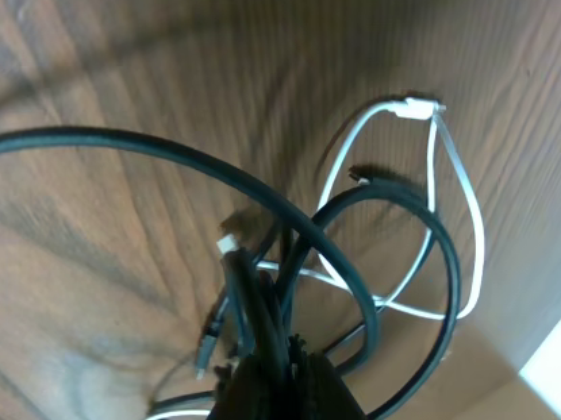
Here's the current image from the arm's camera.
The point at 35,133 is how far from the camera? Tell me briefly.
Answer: Estimated at 121mm.
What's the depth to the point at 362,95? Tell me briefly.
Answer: Looks like 171mm.
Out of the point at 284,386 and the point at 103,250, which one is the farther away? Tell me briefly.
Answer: The point at 103,250 lies farther out.
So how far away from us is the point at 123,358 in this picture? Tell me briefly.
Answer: It's roughly 208mm from the lens.
